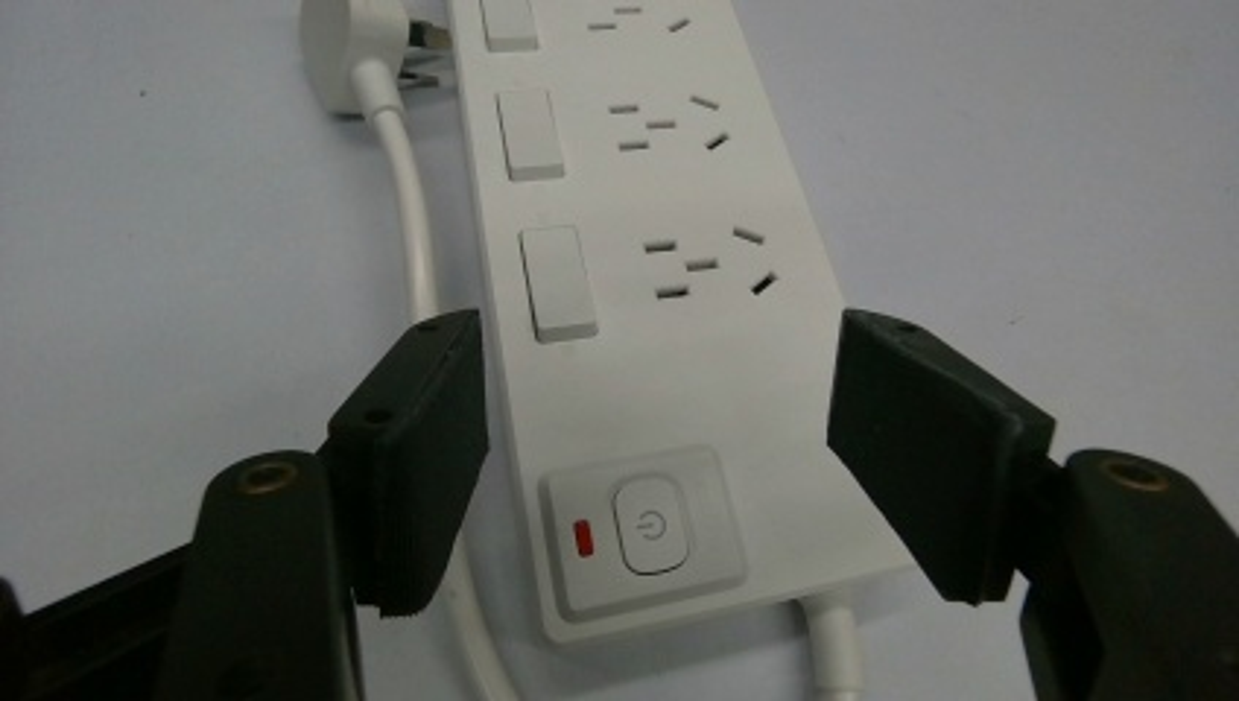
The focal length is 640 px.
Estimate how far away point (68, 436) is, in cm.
14.3
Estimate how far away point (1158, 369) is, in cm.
18.8
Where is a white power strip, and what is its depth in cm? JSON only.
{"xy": [664, 313], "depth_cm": 14.7}
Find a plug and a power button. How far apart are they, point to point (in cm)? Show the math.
Plug: at (352, 56), depth ≈ 16.5 cm
Power button: at (653, 527), depth ≈ 12.5 cm
Difference in the image plane ≈ 13.5 cm
Depth difference = 16.5 - 12.5 = 4.0 cm
Distance = sqrt(difference in the image plane^2 + depth difference^2) = sqrt(13.5^2 + 4.0^2) = 14.1 cm
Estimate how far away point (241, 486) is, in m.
0.068
